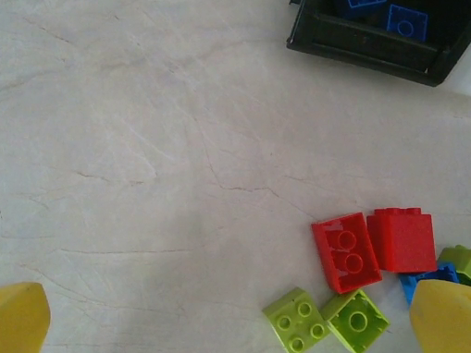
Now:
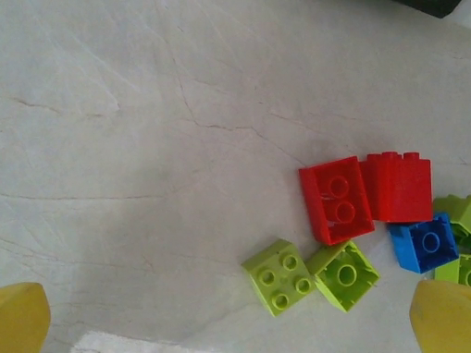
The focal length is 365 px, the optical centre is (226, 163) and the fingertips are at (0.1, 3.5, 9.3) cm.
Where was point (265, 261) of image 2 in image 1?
[281, 307]
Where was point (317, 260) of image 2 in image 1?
[331, 307]
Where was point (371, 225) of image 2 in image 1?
[379, 274]
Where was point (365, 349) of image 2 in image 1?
out of view
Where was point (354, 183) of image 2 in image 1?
[361, 236]
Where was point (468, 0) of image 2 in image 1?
[457, 71]
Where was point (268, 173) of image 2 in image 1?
[284, 228]
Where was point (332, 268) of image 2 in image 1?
[344, 315]
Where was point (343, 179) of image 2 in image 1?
[351, 233]
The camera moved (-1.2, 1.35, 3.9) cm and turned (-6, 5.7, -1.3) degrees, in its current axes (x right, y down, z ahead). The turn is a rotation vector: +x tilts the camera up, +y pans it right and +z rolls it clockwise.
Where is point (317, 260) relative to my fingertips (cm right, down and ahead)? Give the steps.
Match in image 1: (331, 307)
Lens distortion: small
Corrected for the turn = (331, 307) rotated by (6, -5.7, 1.3) degrees = (287, 264)
Disparity in x = 287 - 317 = -30 px
Pixels from centre = 287 - 226 = 61 px
Depth = (focal length * move right - pixels from centre * move ahead) / disparity = (365 * (-1.2) - 61 * 3.9) / (-30) = (-438 - 237.9) / (-30) = -675.9 / (-30) = 22.5 cm
Right of the camera = (x - centre x) * depth / focal length = (317 - 226) * 22.5 / 365 = 5.6 cm
Down from the camera = (y - centre y) * depth / focal length = (260 - 163) * 22.5 / 365 = 6.0 cm
From the fingertips = (right, down, depth) - fingertips = (5.6, 6.0, 22.5) - (0.1, 3.5, 9.3) = (5.5, 2.5, 13.2) cm
If I closed now, would that point be between the fingertips? no
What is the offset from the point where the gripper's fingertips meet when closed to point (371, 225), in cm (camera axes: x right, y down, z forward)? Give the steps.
Match in image 1: (379, 274)
Lens distortion: small
Corrected for the turn = (379, 274) rotated by (6, -5.7, 1.3) degrees = (333, 233)
Disparity in x = 333 - 371 = -38 px
Pixels from centre = 333 - 226 = 107 px
Depth = (focal length * move right - pixels from centre * move ahead) / disparity = (365 * (-1.2) - 107 * 3.9) / (-38) = (-438 - 417.3) / (-38) = -855.3 / (-38) = 22.5 cm
Right of the camera = (x - centre x) * depth / focal length = (371 - 226) * 22.5 / 365 = 8.9 cm
Down from the camera = (y - centre y) * depth / focal length = (225 - 163) * 22.5 / 365 = 3.8 cm
From the fingertips = (right, down, depth) - fingertips = (8.9, 3.8, 22.5) - (0.1, 3.5, 9.3) = (8.8, 0.3, 13.2) cm
If I closed now, would that point be between the fingertips? no
